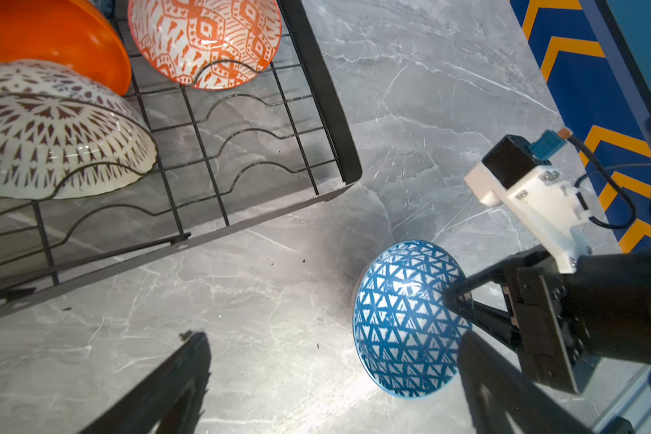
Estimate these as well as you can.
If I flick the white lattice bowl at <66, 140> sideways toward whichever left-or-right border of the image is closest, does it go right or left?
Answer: Left.
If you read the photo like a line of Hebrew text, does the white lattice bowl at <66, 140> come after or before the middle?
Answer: After.
